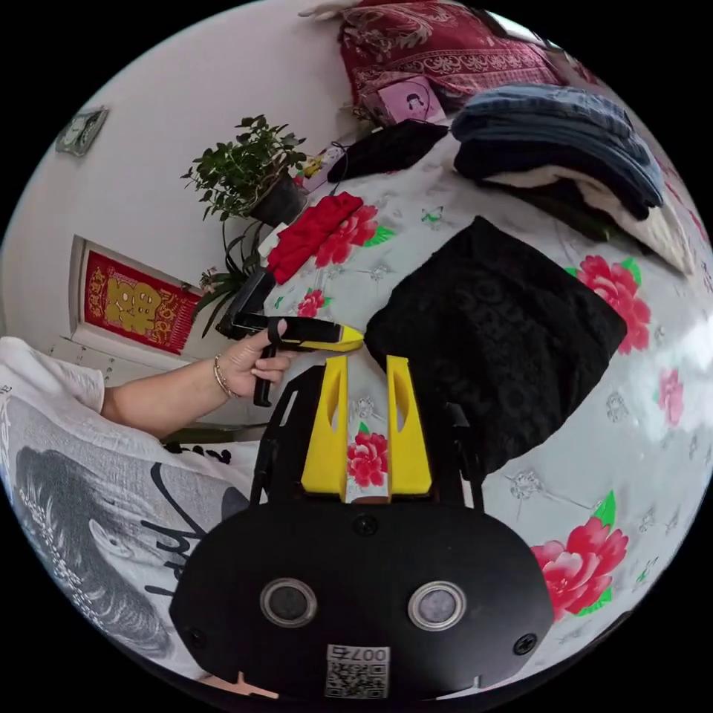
Input: How much distance separates the camera from point (359, 227)?
Output: About 436 mm.
Input: By what amount is point (393, 260) deeper than point (403, 479)?
Output: About 293 mm.
Input: How far away does point (272, 186) sit from the point where this was shot?
Output: About 490 mm.
Input: What's the camera's distance to point (388, 239)?
Output: About 374 mm.
Input: does the camera sit more than 92 mm from point (397, 508)
Answer yes or no.
Output: No.
Input: For the log: distance between point (397, 508) and point (393, 260)?
Output: About 386 mm.
Input: Where along the depth axis is point (463, 215), counting from the camera?
Output: About 292 mm.
